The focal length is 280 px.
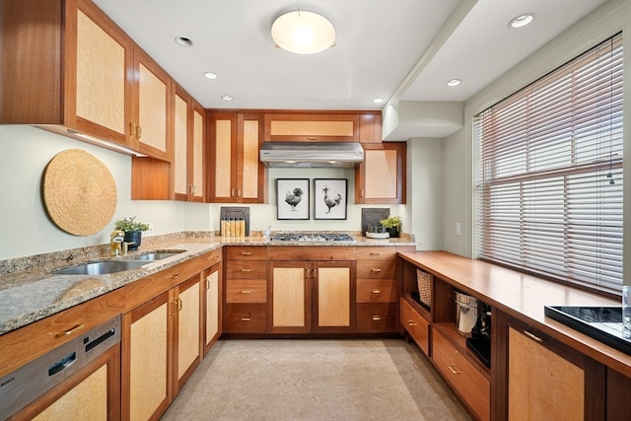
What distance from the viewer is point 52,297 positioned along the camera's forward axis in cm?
104

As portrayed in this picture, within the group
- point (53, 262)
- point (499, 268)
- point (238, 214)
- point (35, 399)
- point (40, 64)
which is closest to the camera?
point (35, 399)

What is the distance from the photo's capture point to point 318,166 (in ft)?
11.0

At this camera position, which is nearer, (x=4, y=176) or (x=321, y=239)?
(x=4, y=176)

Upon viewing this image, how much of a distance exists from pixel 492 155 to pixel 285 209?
2.22 metres

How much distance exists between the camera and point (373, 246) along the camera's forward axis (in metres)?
2.84

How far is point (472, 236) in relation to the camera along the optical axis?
2.50 meters

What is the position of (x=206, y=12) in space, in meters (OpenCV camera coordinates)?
(-0.63, -1.15, 1.61)

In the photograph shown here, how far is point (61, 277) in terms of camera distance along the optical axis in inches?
51.6

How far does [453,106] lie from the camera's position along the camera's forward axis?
265cm

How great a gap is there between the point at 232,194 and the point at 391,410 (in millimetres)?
2469

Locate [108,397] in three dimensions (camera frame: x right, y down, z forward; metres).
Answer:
(-0.91, 0.83, 1.23)

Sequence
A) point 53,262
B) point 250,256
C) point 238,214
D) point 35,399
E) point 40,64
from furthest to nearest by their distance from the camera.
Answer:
point 238,214, point 250,256, point 53,262, point 40,64, point 35,399

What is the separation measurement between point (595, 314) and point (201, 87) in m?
3.06

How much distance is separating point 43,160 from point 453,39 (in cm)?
249

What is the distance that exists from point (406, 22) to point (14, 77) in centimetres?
209

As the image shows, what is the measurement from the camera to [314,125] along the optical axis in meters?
3.12

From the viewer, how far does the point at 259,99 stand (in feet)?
9.32

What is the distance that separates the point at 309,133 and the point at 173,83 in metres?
1.38

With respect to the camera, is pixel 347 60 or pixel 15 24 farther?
pixel 347 60

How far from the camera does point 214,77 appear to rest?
94.3 inches

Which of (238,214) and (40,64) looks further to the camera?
(238,214)

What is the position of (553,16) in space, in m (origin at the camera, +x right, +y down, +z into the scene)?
(1.24, -1.01, 1.44)
